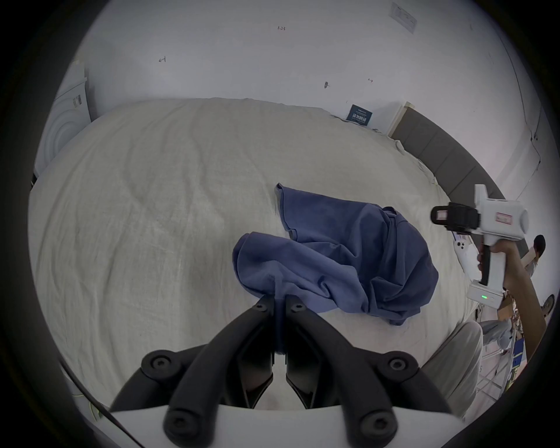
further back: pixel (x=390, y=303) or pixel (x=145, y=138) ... pixel (x=145, y=138)
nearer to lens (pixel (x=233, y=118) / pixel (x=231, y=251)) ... pixel (x=231, y=251)
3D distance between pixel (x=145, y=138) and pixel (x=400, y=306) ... 68.3 cm
